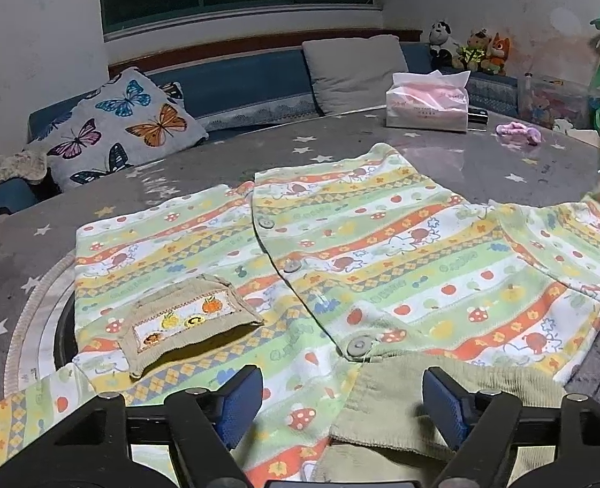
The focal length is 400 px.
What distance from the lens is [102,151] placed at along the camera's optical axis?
4.227ft

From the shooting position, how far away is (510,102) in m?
1.79

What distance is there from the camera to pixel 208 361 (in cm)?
20.2

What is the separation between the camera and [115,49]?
1941 millimetres

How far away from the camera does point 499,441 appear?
0.230 feet

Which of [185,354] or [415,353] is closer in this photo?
[415,353]

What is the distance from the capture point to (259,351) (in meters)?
0.20

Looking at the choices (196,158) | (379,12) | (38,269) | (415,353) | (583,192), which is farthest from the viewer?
(379,12)

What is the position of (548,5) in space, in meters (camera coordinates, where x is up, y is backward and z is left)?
(1.305, -1.508, -1.247)

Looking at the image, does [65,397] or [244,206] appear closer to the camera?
[65,397]

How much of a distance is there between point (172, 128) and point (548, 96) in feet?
5.56

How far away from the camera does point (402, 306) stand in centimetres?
22.5

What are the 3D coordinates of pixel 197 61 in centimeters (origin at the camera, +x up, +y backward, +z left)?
(93.9, -185.7, 54.5)

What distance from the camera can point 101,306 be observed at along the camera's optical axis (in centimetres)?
25.6

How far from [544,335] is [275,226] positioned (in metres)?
0.22

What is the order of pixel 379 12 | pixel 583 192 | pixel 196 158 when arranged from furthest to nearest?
pixel 379 12
pixel 196 158
pixel 583 192

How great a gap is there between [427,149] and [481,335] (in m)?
0.32

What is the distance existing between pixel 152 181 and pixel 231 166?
99mm

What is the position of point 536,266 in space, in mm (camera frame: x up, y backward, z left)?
(-13, -238, -160)

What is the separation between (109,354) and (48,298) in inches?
4.35

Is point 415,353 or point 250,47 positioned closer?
point 415,353

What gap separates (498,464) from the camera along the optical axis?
6.1 centimetres

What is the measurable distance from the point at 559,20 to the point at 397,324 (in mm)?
2186
